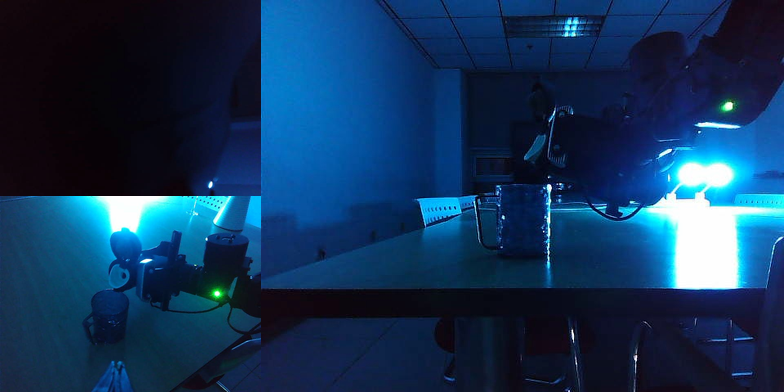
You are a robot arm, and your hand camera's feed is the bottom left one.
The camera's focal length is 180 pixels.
(1) How far is it, along the gripper's heading, from the fingertips to the cup at x=109, y=320, in inches?
Solution: 9.0 inches
(2) How deep is the flip lid at x=125, y=245 relative to the fingertips, in the gripper's pointing direction, in inches?
Solution: 10.2 inches
